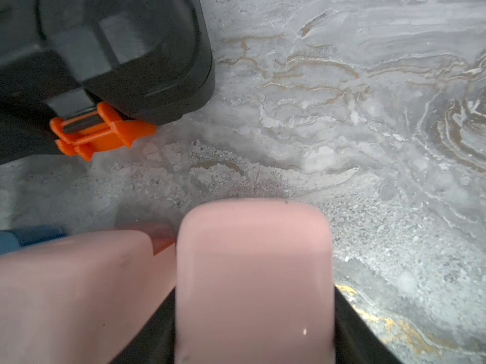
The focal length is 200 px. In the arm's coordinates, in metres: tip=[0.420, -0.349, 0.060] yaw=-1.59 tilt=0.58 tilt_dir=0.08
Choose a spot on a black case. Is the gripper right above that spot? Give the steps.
Black case: at (59, 56)
Going straight down, the gripper lands at: (260, 259)
Error right in the picture ≈ -0.077 m
Error up in the picture ≈ 0.093 m
Picture right, in the arm's axes = (cos(yaw), sin(yaw)) = (cos(-1.59), sin(-1.59)) = (-0.019, -1.000)
Picture up, in the arm's axes = (-sin(yaw), cos(yaw)) = (1.000, -0.019)
Move = error right × picture right + error up × picture up = -0.077 × (-0.019, -1.000) + 0.093 × (1.000, -0.019) = (0.094, 0.075) m
Goal = tip + move = (0.420, -0.349) + (0.094, 0.075) = (0.514, -0.274) m
Distance to move = √(0.094² + 0.075²) = 0.120 m
Lined up (within 0.02 m)? 0.120 ≥ 0.02, so no
